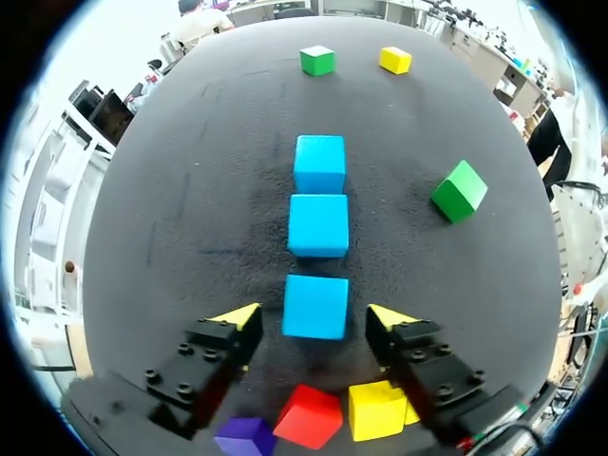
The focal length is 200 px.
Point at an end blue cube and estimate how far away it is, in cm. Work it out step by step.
Position in the image: (315, 306)
Opposite edges: (284, 305), (347, 310)
Apparent size = √((347 − 284)² + (310 − 305)²) = 63 px
Actual size ≈ 3.0 cm
Distance from the camera = focal length × actual size / apparent size = 200 × 3.0 / 63 = 9.5 cm
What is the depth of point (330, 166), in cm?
11.1
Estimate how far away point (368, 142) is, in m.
0.152
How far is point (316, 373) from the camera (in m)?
0.106
